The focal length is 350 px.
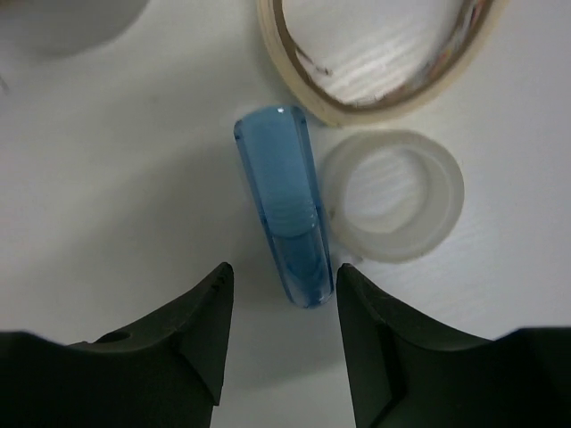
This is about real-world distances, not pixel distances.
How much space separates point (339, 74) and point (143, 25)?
0.07 metres

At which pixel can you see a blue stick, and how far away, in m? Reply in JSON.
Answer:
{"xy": [287, 214], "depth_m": 0.135}

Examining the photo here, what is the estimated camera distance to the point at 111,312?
0.16 metres

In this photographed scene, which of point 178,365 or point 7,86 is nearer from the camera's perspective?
point 178,365

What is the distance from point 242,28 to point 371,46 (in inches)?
1.90

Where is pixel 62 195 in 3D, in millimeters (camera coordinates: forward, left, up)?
(145, 95, 9)

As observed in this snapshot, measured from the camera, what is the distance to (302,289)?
0.15 meters

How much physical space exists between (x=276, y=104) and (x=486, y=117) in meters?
0.08

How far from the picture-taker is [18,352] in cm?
3.4

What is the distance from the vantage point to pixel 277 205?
0.440 ft

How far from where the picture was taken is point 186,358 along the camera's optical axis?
3.02 inches

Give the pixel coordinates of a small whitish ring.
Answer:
(393,195)

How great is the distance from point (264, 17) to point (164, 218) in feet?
0.29

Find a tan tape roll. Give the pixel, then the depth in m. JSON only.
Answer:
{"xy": [383, 63], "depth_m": 0.132}

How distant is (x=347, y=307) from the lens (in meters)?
0.12

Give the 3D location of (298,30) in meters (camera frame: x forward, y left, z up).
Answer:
(0.128, -0.003, 0.068)

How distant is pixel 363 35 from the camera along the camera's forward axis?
129 millimetres

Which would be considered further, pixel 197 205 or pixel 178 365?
pixel 197 205

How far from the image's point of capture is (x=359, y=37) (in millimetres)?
129

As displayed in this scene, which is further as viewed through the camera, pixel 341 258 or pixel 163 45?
pixel 341 258
